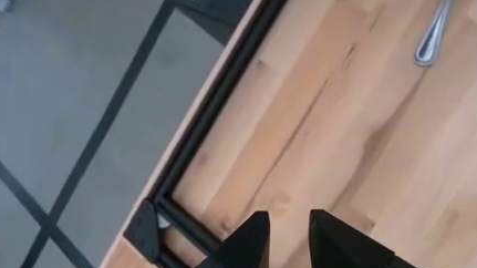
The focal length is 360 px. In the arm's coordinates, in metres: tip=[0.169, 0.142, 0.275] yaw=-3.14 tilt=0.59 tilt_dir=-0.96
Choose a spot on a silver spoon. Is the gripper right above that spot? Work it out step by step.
Silver spoon: at (429, 45)
Where the gripper would land: (367, 215)
Gap right in the picture ≈ 0.070 m
Gap up in the picture ≈ 0.174 m
Picture right, in the arm's axes = (cos(yaw), sin(yaw)) = (cos(-3.14), sin(-3.14)) = (-1.000, -0.002)
Picture up, in the arm's axes = (-sin(yaw), cos(yaw)) = (0.002, -1.000)
Move = gap right * picture right + gap up * picture up = 0.070 * (-1.000, -0.002) + 0.174 * (0.002, -1.000) = (-0.070, -0.174) m
New position = tip + move = (0.169, 0.142) + (-0.070, -0.174) = (0.099, -0.032) m
Distance to move = sqrt((-0.070)^2 + (-0.174)^2) = 0.188 m
Lined up (within 0.02 m)? 0.188 >= 0.02, so no
